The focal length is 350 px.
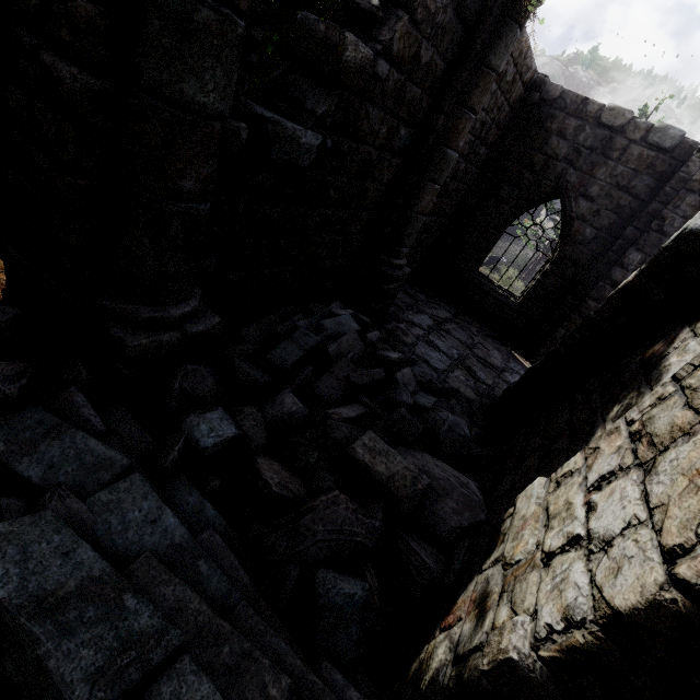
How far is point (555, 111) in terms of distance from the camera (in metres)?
8.92

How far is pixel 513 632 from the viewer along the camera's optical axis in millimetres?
1584

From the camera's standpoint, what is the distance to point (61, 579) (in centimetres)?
160

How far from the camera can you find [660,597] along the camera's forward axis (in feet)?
3.78

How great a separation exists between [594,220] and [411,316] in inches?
210

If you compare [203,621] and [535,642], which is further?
[203,621]

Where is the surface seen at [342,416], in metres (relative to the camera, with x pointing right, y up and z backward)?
(-0.08, -0.78, -4.10)

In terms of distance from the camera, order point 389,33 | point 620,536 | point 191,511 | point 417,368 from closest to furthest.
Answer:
point 620,536 → point 191,511 → point 389,33 → point 417,368

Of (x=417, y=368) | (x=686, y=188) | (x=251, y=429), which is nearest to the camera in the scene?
(x=251, y=429)

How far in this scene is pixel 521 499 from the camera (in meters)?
2.56

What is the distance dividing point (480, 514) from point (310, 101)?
4875 millimetres

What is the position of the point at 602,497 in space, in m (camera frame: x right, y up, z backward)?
(1.27, -0.74, -1.76)

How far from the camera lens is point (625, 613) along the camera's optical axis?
1.22 meters

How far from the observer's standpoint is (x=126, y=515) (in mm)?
2211

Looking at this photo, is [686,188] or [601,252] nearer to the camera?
[686,188]

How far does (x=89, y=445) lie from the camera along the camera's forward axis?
250 centimetres

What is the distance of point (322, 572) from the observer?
257cm

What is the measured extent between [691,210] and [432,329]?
20.2 ft

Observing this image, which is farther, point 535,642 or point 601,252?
point 601,252

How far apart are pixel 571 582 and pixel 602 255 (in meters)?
10.1

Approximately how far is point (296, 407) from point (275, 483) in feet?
3.28

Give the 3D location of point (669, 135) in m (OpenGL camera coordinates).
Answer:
(7.26, 4.87, -7.94)

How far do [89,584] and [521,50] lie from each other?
1027 cm
